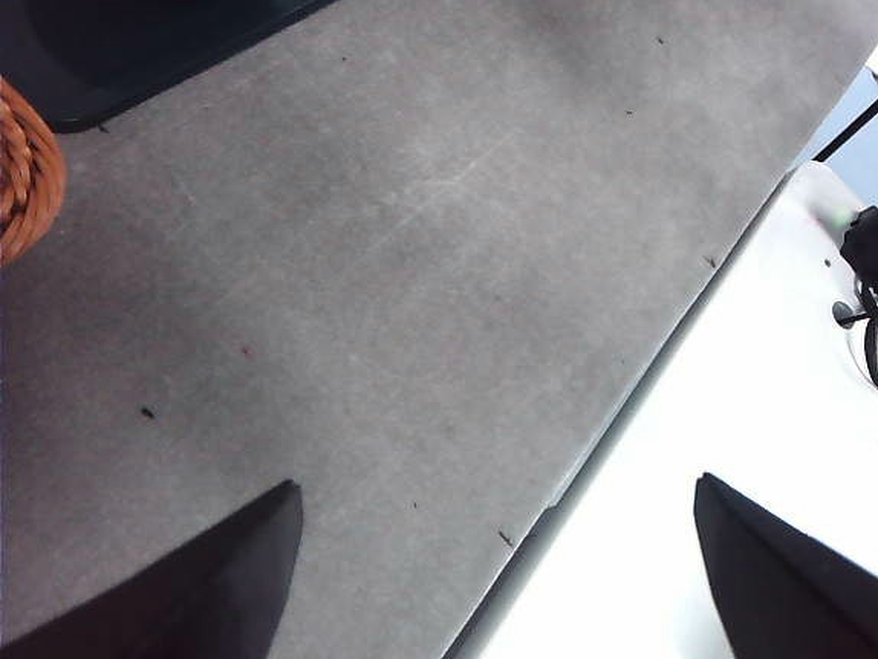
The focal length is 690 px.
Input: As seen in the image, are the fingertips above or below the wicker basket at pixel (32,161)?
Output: Below.
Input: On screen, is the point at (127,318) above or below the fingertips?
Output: Above.
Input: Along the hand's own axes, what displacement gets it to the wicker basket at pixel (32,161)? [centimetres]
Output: Left by 14.7 centimeters, up by 4.4 centimeters and forward by 11.7 centimeters.
